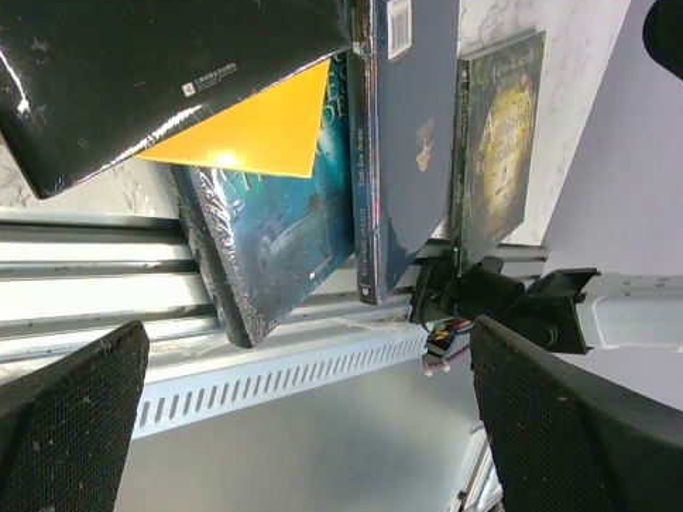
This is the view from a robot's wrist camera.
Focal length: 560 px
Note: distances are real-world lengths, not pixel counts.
distance from the point at column 112, row 312 to the point at column 346, row 312 - 22.1 centimetres.
the point at column 507, row 241 camera distance - 72.8 centimetres.
farther one between the point at column 199, row 402 and the point at column 112, row 312 - The point at column 199, row 402.
depth at the point at column 517, row 131 - 57.7 centimetres.
viewer distance to the point at column 95, row 264 - 28.0 centimetres.
closer to camera (the point at column 266, row 178 vs the point at column 346, row 312) - The point at column 266, row 178.
